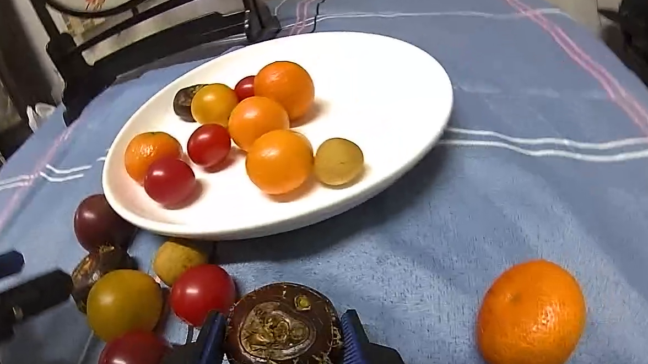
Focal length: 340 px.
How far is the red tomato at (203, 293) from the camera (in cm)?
15.7
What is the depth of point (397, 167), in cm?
14.3
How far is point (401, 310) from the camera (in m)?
0.137
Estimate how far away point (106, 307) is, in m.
0.141
